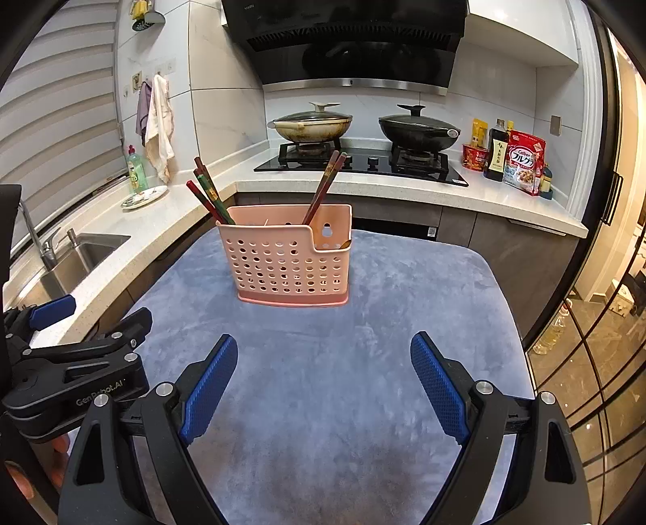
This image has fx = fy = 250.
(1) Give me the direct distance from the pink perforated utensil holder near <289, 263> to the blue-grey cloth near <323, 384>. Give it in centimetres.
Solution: roughly 16.8 centimetres
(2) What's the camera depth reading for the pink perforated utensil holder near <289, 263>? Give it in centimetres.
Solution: roughly 34.5 centimetres
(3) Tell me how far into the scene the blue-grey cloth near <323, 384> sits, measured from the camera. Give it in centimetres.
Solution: roughly 29.0 centimetres
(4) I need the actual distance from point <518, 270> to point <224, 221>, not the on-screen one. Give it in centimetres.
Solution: roughly 95.4 centimetres
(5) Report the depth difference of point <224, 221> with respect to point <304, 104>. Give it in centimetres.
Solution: roughly -74.9 centimetres
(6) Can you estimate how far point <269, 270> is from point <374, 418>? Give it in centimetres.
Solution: roughly 24.4 centimetres
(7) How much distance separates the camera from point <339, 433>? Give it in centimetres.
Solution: roughly 23.8 centimetres
